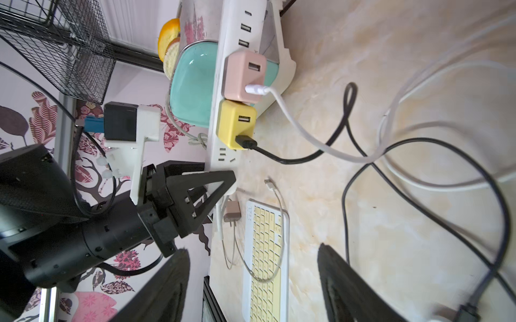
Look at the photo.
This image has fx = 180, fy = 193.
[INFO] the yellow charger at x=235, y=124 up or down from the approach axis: Up.
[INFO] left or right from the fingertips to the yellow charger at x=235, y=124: Left.
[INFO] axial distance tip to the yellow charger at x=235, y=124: 10cm.
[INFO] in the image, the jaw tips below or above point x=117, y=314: Above.
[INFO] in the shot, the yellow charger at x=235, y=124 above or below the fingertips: Above.
